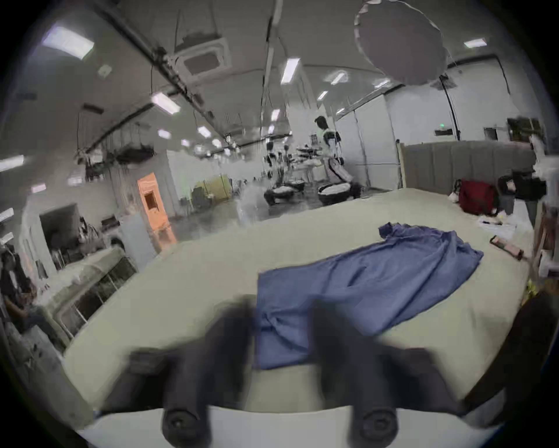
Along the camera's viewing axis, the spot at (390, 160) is 2327 mm out.
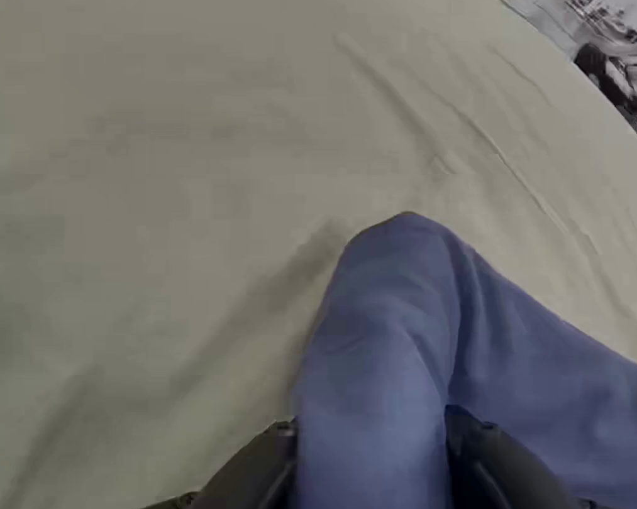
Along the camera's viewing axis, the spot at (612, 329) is 203 mm out.
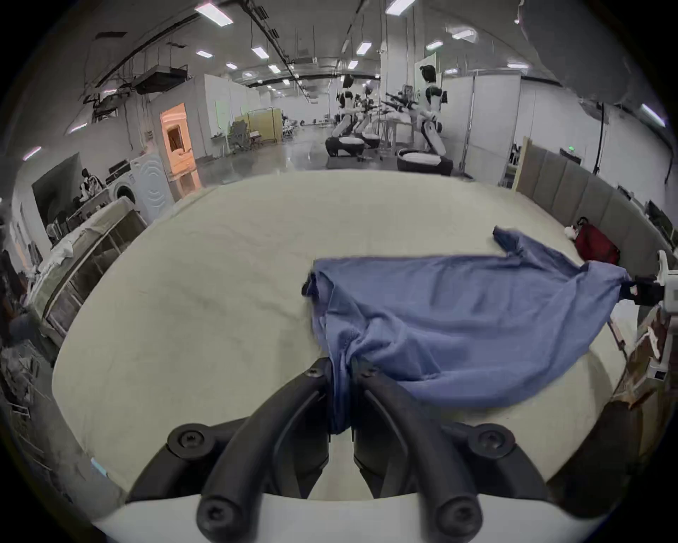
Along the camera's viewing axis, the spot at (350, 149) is 3093 mm out.
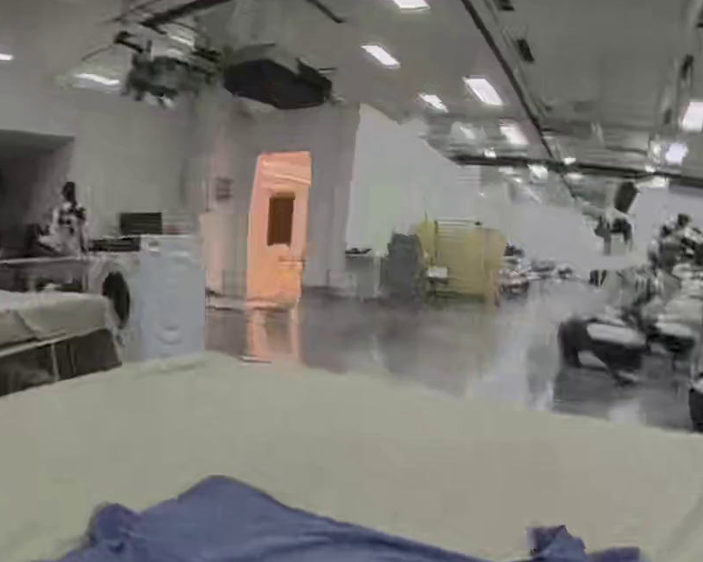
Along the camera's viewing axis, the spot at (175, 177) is 8087 mm out.
